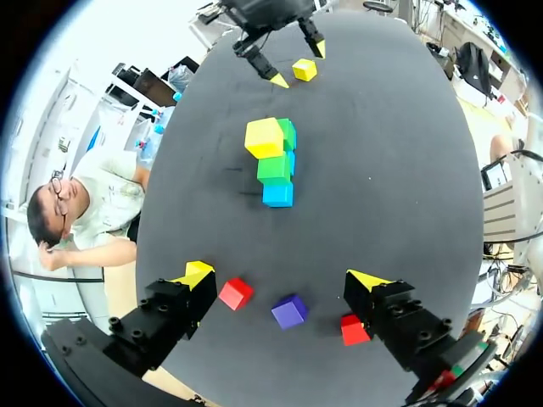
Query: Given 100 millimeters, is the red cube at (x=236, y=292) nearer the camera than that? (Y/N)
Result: N
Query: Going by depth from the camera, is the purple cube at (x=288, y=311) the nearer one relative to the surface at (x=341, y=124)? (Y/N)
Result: Y
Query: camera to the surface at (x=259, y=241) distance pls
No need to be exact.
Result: about 235 millimeters
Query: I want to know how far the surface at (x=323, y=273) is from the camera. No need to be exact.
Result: about 202 millimeters
